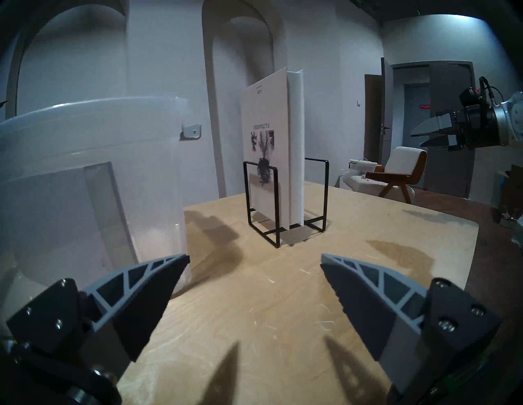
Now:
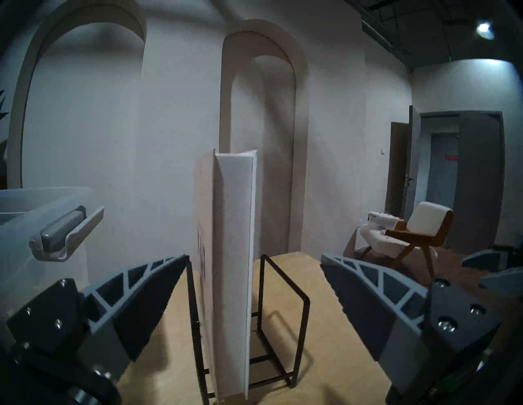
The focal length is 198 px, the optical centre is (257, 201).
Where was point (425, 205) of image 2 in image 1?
[400, 149]
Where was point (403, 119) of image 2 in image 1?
[376, 71]
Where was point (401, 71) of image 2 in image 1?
[372, 24]
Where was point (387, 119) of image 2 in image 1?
[361, 71]
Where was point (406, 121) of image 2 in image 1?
[379, 73]
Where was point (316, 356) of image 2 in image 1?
[335, 219]
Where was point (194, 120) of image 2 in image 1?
[182, 82]
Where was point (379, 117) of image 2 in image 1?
[353, 70]
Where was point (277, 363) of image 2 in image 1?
[308, 224]
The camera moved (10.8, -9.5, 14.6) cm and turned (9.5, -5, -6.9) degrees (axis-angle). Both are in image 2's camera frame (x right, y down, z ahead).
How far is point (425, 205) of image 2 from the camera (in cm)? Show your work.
Same point in image 1: (400, 149)
Lens distortion: too large to triangulate
Estimated depth ≈ 188.9 cm
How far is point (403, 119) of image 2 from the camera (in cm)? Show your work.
Same point in image 1: (376, 71)
Lens distortion: too large to triangulate
Estimated depth ≈ 293.9 cm
